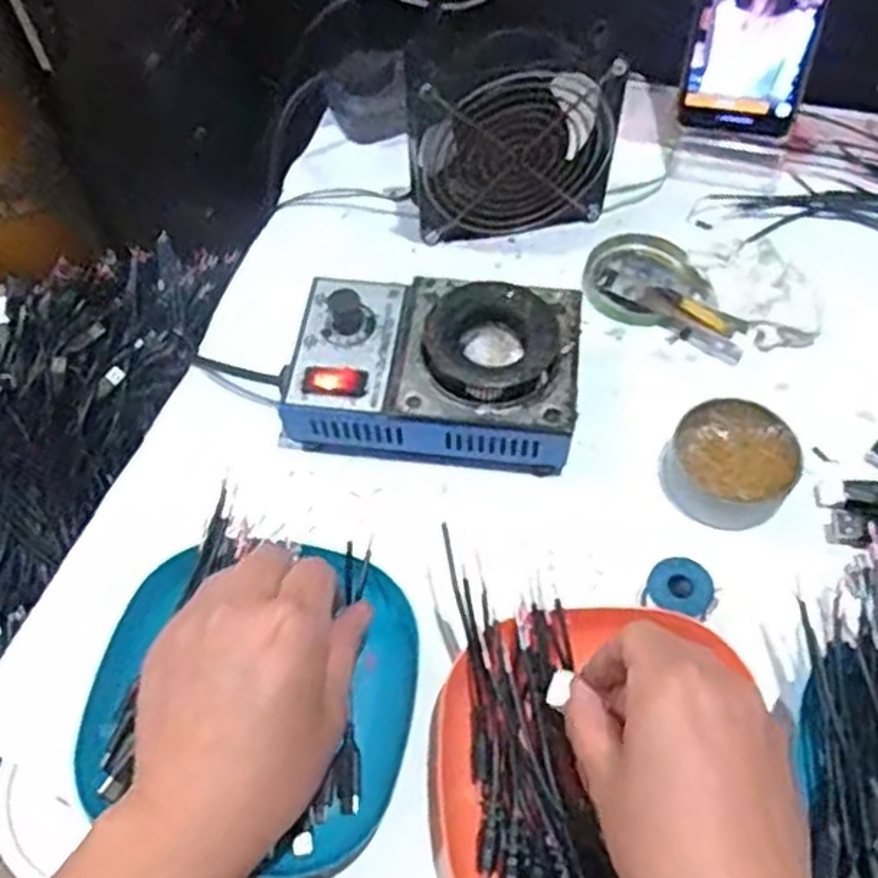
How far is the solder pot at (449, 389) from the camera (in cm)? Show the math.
Edges: (281, 375), (577, 407)
Physical size ≈ 15.9 cm
Size in pixels = √((577 - 281)² + (407 - 375)²) = 298 px
Focal length ≈ 880 px
Depth = focal length × physical size / size in pixels = 880 × 15.9 / 298 = 47.0 cm
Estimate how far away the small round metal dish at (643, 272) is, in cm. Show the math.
Edges: (582, 289), (713, 289)
Physical size ≈ 8.0 cm
Size in pixels = 713 - 582 = 131 px
Depth = focal length × physical size / size in pixels = 880 × 8.0 / 131 = 53.7 cm
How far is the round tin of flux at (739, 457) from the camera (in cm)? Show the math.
Edges: (659, 464), (803, 464)
Physical size ≈ 7.5 cm
Size in pixels = 803 - 659 = 144 px
Depth = focal length × physical size / size in pixels = 880 × 7.5 / 144 = 45.8 cm
